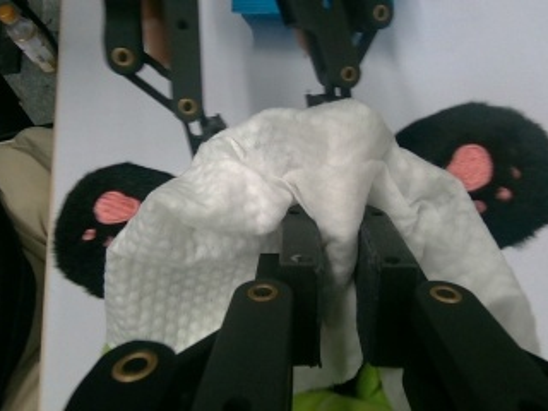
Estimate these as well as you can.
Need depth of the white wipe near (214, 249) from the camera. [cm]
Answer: Somewhere near 10.0 centimeters.
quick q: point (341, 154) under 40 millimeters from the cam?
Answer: No.
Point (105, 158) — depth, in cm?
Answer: That's 25.2 centimeters.
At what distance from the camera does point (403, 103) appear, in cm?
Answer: Looks like 25.4 centimeters.
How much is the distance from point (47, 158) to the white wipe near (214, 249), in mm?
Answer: Close to 347 millimeters.
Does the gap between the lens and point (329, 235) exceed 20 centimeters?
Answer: No.
